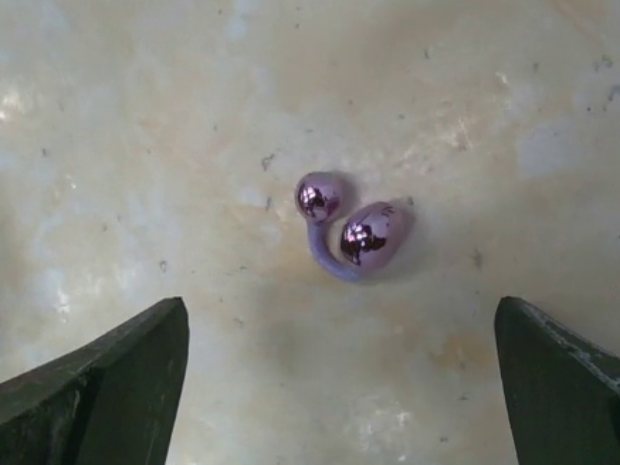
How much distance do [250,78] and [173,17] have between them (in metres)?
0.029

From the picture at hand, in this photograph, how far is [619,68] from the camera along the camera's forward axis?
0.133 meters

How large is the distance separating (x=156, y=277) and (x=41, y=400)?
10.0 centimetres

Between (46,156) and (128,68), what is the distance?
4.0cm

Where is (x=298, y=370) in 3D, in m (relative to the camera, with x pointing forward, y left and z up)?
(0.172, 0.003, -0.039)

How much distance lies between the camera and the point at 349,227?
14.7 cm

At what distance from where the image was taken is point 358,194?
15.9 centimetres

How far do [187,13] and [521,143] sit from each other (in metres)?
0.097

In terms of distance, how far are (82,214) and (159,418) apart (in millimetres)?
88

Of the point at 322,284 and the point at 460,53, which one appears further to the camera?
the point at 322,284

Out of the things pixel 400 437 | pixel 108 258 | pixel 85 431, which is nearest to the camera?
pixel 85 431

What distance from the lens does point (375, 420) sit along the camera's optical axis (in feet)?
0.543

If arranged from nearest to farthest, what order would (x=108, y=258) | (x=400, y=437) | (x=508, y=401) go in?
(x=508, y=401) < (x=400, y=437) < (x=108, y=258)

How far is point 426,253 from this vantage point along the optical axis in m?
0.155

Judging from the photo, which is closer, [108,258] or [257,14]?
[257,14]

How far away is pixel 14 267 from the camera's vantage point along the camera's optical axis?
0.206 metres

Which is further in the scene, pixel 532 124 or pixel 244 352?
pixel 244 352

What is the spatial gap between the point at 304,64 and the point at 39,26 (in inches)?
3.44

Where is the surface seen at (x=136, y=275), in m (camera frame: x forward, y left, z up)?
(0.189, 0.051, -0.013)

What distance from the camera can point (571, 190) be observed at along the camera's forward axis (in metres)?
0.140

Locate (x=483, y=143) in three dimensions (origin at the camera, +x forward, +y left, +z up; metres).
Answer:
(0.146, -0.042, 0.021)

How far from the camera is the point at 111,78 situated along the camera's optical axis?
183 millimetres

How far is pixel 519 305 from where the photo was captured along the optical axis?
13.4cm
